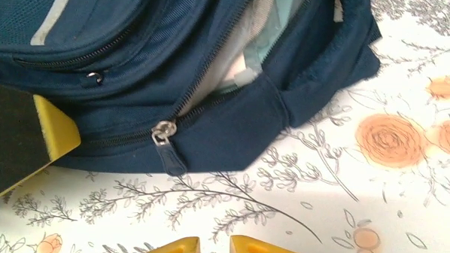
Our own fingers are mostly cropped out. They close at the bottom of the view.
> In the gripper's camera frame: up or down to point at the bag seen at (132, 43)?
up
> Operator question: how far should I jog the arm left/right and up/down to center on the zipper track seen at (143, 135) in mm? Leave out the unit. Use signs: + is right and down.
(-39, -2)
> From the wrist camera view, how far is the main zipper seen at (161, 134) from the fingertips in mm? Leave out the unit.
80
> What lateral offset do the fingertips have to make up to be aligned with the bag seen at (132, 43) in mm? Leave out the unit. Use signs: + is right.
-44
> How far away along the pointing direction is the zipper track seen at (143, 135) from the gripper fingertips in mm? Leave out the unit.
81
